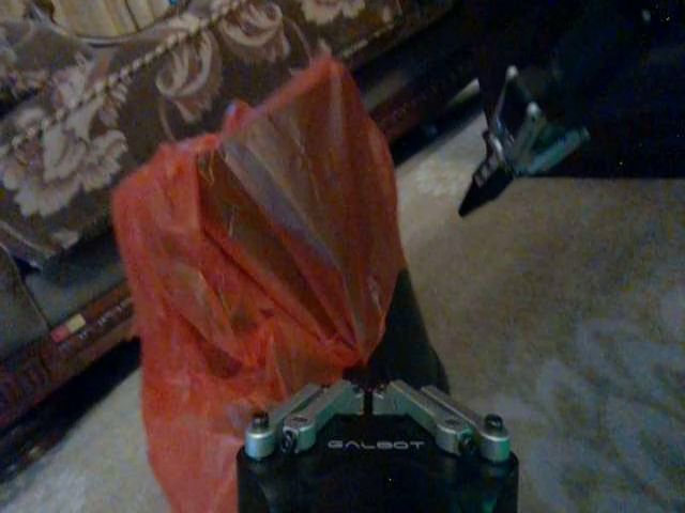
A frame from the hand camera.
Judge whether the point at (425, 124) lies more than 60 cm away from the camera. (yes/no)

Yes.

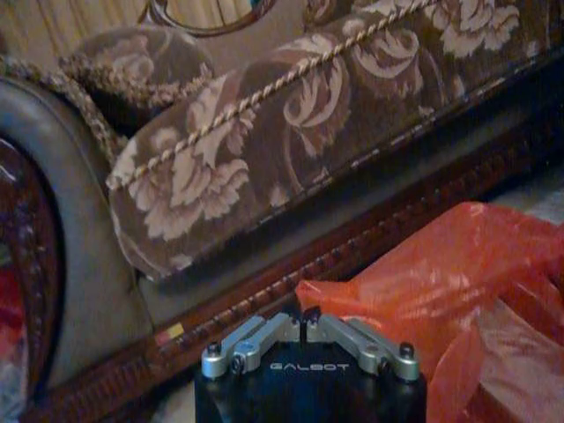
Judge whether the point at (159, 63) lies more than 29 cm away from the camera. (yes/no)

Yes.

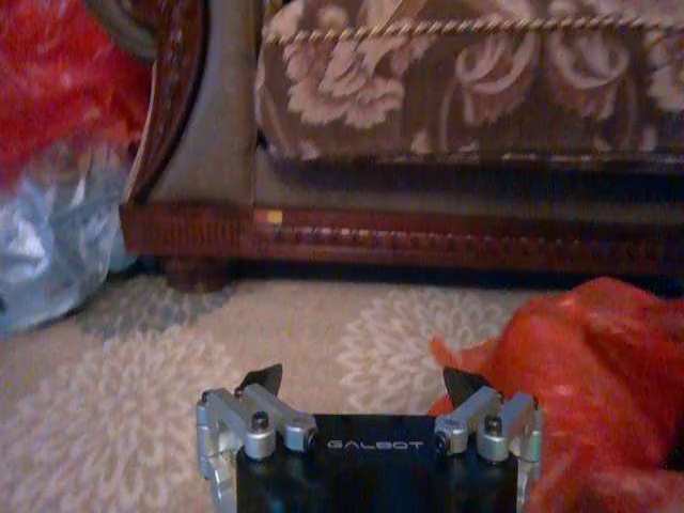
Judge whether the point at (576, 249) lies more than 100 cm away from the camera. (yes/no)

No.

